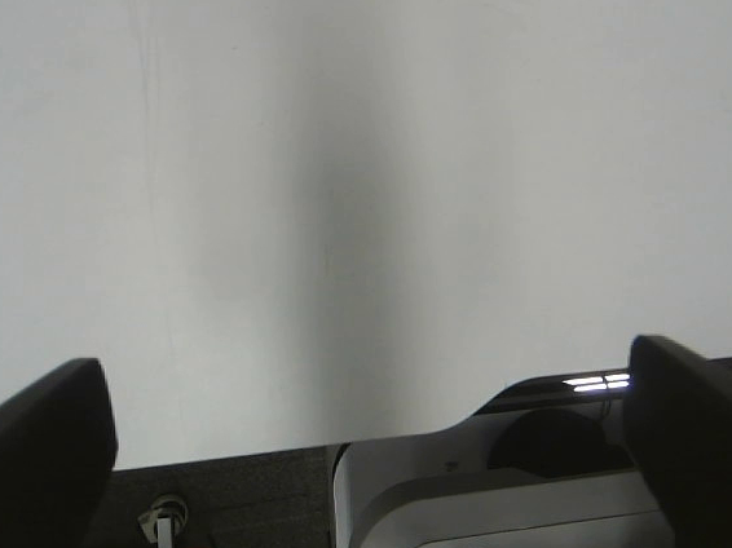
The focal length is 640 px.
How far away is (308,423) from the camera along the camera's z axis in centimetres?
34.7

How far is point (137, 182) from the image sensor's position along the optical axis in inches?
12.77

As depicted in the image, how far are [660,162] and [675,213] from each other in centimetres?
3.1

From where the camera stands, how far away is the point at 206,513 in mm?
1281

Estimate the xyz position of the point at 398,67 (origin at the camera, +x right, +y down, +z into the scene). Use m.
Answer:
(0.018, -0.111, 0.336)

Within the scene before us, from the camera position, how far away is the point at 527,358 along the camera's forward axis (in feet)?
1.185

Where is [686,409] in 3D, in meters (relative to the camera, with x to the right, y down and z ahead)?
(0.050, 0.021, 0.102)

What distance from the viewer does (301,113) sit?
33.2 centimetres

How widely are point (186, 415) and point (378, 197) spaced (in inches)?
5.97

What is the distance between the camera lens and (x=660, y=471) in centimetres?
11.2

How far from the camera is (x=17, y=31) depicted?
310 millimetres

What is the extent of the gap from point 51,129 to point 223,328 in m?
0.130

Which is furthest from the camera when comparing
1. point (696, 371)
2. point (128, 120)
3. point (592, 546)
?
point (592, 546)

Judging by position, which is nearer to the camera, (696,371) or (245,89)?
(696,371)

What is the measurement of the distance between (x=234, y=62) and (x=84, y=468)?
257 millimetres

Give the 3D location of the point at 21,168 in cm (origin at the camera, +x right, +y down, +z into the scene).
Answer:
(-17.0, -5.2, 31.7)

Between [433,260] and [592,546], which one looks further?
[592,546]

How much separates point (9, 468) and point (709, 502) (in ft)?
0.334

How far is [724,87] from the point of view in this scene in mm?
361

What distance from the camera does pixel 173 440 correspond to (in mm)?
339

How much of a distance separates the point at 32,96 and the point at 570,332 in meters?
0.308

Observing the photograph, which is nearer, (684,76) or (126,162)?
(126,162)

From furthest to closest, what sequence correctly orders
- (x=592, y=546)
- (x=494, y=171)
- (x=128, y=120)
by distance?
(x=592, y=546) → (x=494, y=171) → (x=128, y=120)
